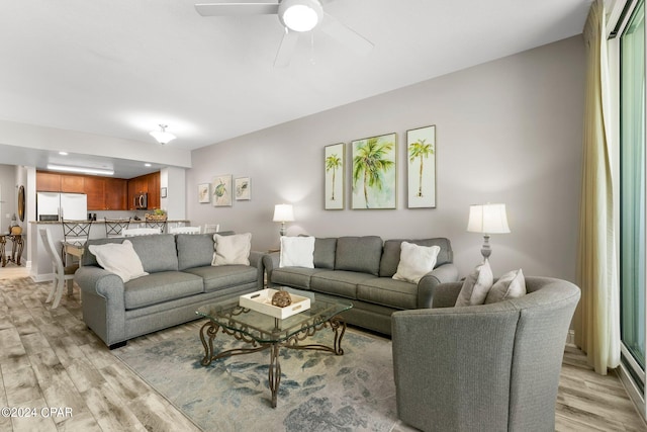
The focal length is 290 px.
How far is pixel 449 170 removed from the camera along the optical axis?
10.6 feet

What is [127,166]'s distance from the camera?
6.62 metres

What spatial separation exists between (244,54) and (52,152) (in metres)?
4.57

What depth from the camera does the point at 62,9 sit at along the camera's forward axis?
7.15ft

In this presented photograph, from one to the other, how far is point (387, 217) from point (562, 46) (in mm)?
2320

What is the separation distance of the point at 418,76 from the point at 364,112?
2.75 feet

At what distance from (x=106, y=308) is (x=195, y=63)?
2463 millimetres

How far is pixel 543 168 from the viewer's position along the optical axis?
2.70m

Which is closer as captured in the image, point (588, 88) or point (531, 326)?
point (531, 326)

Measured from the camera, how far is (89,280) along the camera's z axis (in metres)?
2.55

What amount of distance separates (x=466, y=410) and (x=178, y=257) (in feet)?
11.2

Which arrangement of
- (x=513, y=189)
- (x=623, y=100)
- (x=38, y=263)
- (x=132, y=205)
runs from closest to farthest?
(x=623, y=100) → (x=513, y=189) → (x=38, y=263) → (x=132, y=205)

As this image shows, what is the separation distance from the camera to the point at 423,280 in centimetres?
246

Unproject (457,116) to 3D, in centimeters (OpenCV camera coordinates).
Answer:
(148, -109, 319)

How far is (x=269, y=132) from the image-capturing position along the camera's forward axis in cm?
515

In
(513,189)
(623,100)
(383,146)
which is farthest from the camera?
(383,146)

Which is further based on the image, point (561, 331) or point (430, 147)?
point (430, 147)

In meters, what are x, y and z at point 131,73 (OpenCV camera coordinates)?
(-2.09, -1.55, 3.15)

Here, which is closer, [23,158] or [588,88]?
[588,88]

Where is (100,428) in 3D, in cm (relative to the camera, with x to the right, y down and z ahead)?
(-120, 115, 156)

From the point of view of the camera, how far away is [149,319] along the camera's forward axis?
2.74 metres

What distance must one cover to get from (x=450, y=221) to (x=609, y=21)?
1960 mm

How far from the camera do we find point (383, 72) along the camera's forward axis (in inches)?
126
